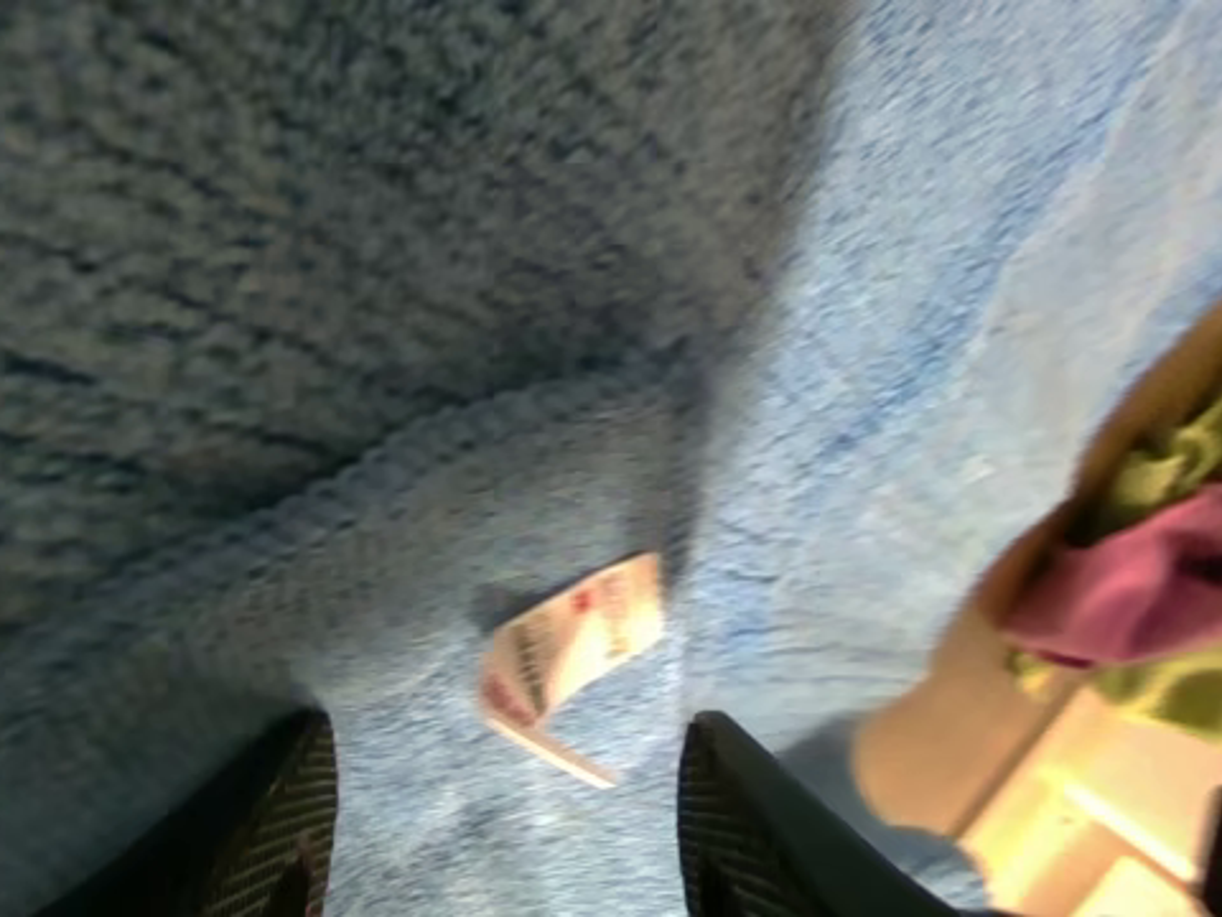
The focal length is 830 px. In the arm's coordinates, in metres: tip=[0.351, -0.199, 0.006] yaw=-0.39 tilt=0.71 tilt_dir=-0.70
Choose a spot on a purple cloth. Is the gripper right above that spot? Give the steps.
Purple cloth: pixel (1141, 597)
Where the gripper would land: (437, 691)
Error right in the picture ≈ 0.335 m
Error up in the picture ≈ -0.174 m (as if seen from straight overhead; perspective puts the point's pixel above the landing spot)
Picture right, in the arm's axes = (cos(yaw), sin(yaw)) = (cos(-0.39), sin(-0.39)) = (0.925, -0.380)
Picture up, in the arm's axes = (-sin(yaw), cos(yaw)) = (0.380, 0.925)
Move = error right × picture right + error up × picture up = 0.335 × (0.925, -0.380) + (-0.174) × (0.380, 0.925) = (0.244, -0.288) m
Goal = tip + move = (0.351, -0.199) + (0.244, -0.288) = (0.595, -0.487) m
Distance to move = √(0.244² + (-0.288)²) = 0.377 m
Lined up (within 0.02 m)? 0.377 ≥ 0.02, so no
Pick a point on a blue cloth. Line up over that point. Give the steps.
Blue cloth: pixel (344, 314)
Where the gripper would land: (437, 691)
Error right in the picture ≈ -0.005 m
Error up in the picture ≈ 0.052 m
Picture right, in the arm's axes = (cos(yaw), sin(yaw)) = (cos(-0.39), sin(-0.39)) = (0.925, -0.380)
Picture up, in the arm's axes = (-sin(yaw), cos(yaw)) = (0.380, 0.925)
Move = error right × picture right + error up × picture up = -0.005 × (0.925, -0.380) + 0.052 × (0.380, 0.925) = (0.015, 0.050) m
Goal = tip + move = (0.351, -0.199) + (0.015, 0.050) = (0.366, -0.149) m
Distance to move = √(0.015² + 0.050²) = 0.052 m
Lined up already (within 0.02 m)? 0.052 ≥ 0.02, so no
